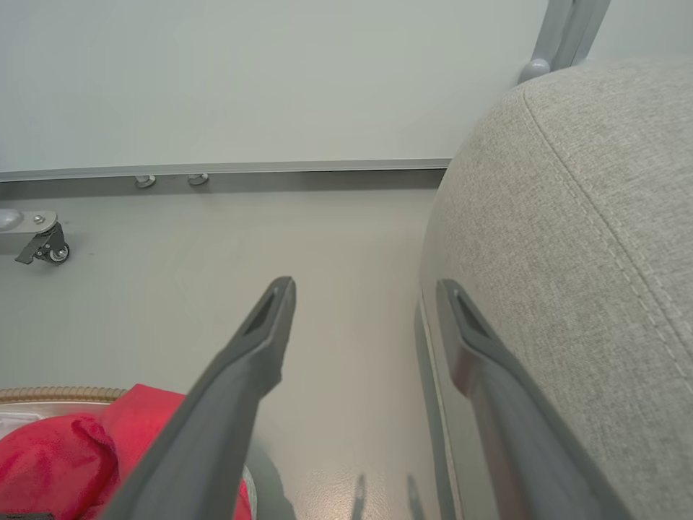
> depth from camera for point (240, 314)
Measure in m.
Approximately 0.503m
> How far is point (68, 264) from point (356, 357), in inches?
Approximately 19.6in
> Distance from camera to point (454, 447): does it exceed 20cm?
Yes
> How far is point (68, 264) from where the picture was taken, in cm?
Approximately 57.3cm
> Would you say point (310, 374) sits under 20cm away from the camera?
No
